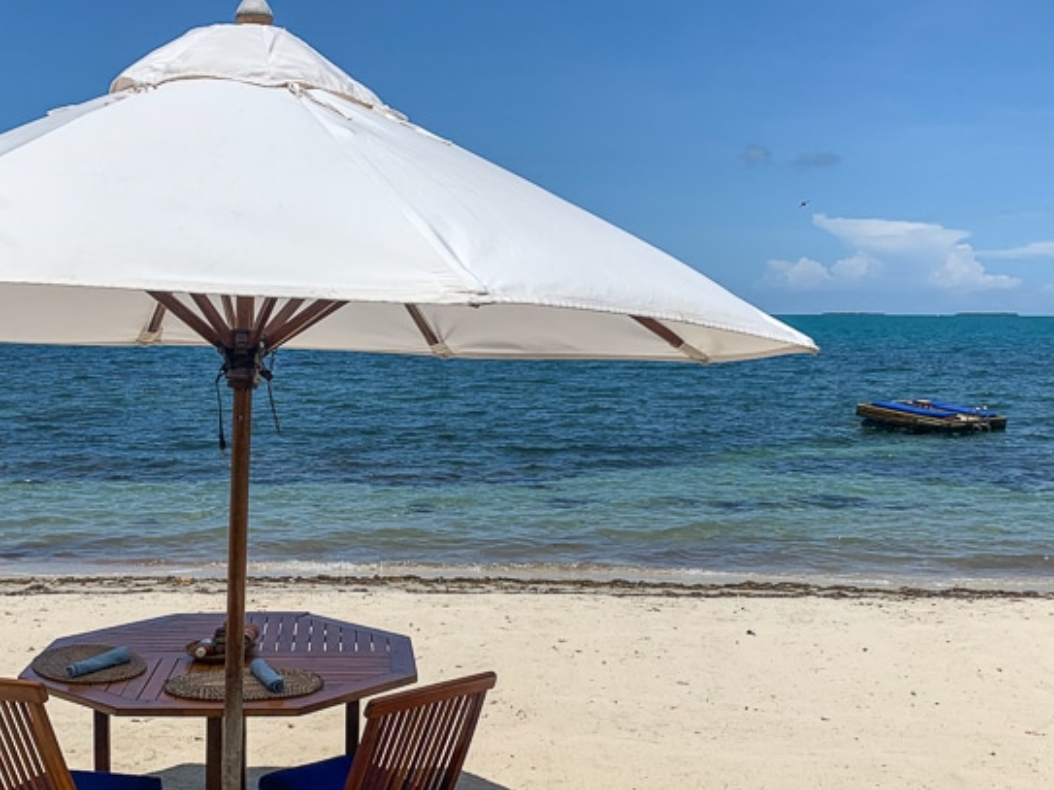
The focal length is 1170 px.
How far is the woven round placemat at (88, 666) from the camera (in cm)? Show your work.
Edges: (29, 666), (146, 666)
Actual size ≈ 39.1 cm
Size in the image = 146 - 29 = 117 px
Depth = focal length × actual size / size in the image = 1170 × 39.1 / 117 = 391.0 cm
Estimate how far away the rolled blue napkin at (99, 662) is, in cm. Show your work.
Edges: (66, 672), (131, 652)
Actual size ≈ 22.3 cm
Size in the image = √((131 - 66)² + (672 - 652)²) = 68 px
Depth = focal length × actual size / size in the image = 1170 × 22.3 / 68 = 383.7 cm
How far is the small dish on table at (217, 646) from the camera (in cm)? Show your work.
Edges: (185, 647), (260, 641)
Actual size ≈ 25.9 cm
Size in the image = √((260 - 185)² + (647 - 641)²) = 75 px
Depth = focal length × actual size / size in the image = 1170 × 25.9 / 75 = 404.0 cm
